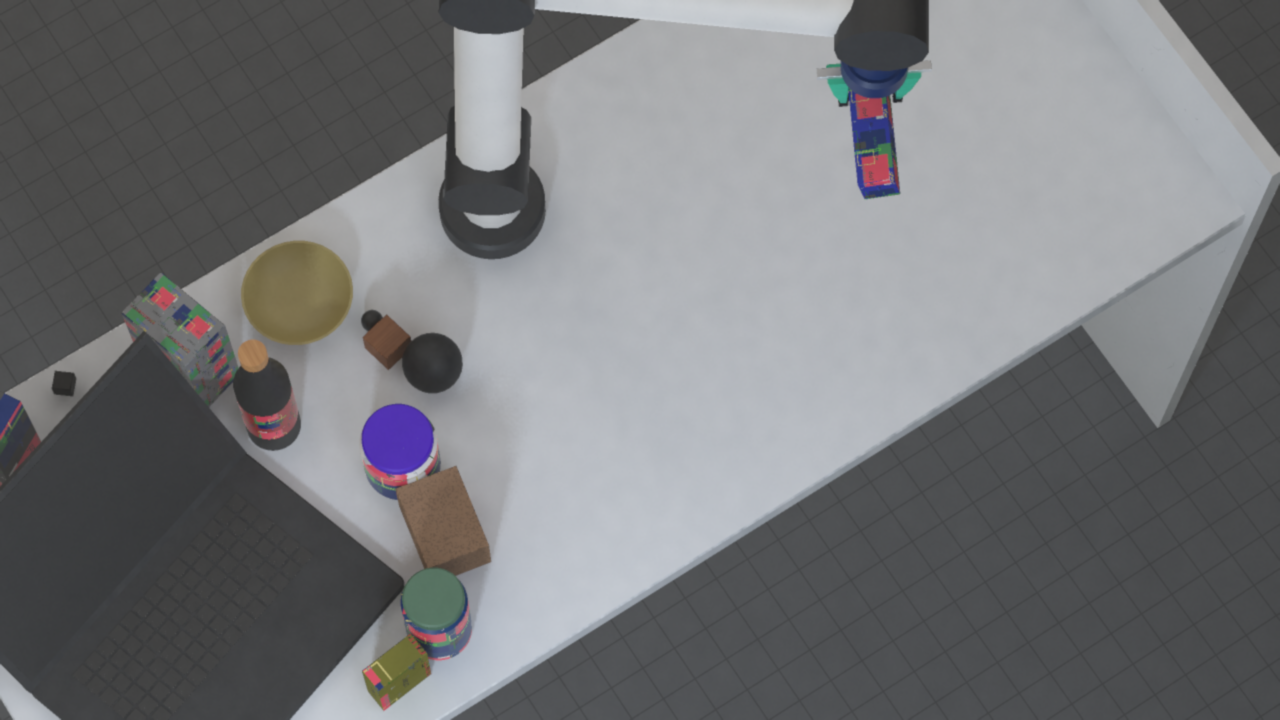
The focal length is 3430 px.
Q1. depth from camera for the bowl at (297, 292)
A1. 381 cm

Q2. Tell me the distance between the camera and the spot at pixel (427, 629).
A2. 356 cm

Q3. what depth is the laptop at (171, 564) at
A3. 369 cm

Q4. Is distance camera to the block at (386, 342) smaller than 830 cm? Answer yes or no.
A4. yes

